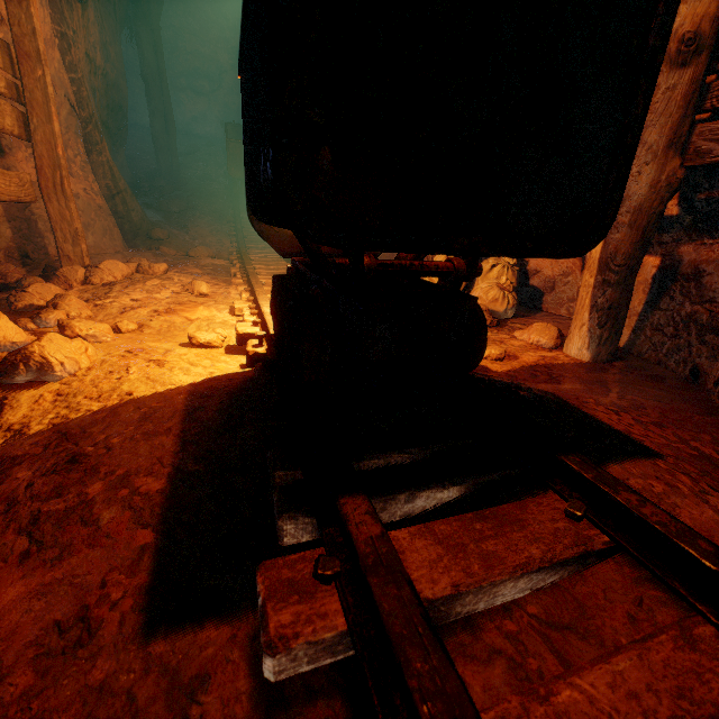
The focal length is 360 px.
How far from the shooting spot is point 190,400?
61.7 inches

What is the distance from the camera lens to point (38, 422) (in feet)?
4.85

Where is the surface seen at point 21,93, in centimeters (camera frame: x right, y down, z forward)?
(-308, -242, 328)

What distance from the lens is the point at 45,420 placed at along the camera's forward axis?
4.91 feet

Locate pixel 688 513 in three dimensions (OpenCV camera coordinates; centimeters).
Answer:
(96, 45, 105)

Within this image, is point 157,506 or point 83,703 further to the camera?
point 157,506

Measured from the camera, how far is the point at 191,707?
691 mm

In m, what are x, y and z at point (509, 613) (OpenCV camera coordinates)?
(0.35, 0.60, 0.84)

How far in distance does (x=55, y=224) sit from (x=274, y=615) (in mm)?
4392

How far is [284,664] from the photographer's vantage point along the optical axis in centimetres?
68

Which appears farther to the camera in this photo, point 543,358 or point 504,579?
point 543,358

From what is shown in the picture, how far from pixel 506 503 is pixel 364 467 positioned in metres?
0.45

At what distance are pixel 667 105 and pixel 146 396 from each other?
10.9ft

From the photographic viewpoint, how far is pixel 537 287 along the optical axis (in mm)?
4227

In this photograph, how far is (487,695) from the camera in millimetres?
690

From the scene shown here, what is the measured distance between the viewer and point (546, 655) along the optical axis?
76 cm

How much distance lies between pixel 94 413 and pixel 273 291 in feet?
3.28

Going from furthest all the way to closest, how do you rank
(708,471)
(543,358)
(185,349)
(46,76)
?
(46,76), (543,358), (185,349), (708,471)

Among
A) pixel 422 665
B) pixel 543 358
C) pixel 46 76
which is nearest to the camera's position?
pixel 422 665

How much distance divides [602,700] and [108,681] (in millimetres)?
933

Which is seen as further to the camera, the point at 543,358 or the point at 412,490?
the point at 543,358

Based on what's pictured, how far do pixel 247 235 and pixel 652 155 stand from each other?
22.9 ft

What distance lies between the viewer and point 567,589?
898 mm
